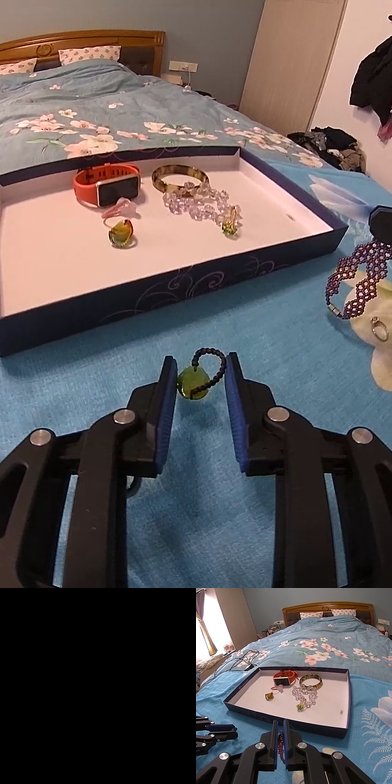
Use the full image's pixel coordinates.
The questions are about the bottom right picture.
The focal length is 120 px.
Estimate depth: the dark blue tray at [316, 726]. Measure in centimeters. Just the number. 17.4
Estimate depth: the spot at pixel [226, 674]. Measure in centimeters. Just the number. 49.9
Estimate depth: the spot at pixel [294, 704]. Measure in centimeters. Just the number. 26.0
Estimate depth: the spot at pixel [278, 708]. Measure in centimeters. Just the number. 25.7
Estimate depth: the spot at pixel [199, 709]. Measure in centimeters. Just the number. 30.4
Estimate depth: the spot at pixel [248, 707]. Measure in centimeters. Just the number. 27.4
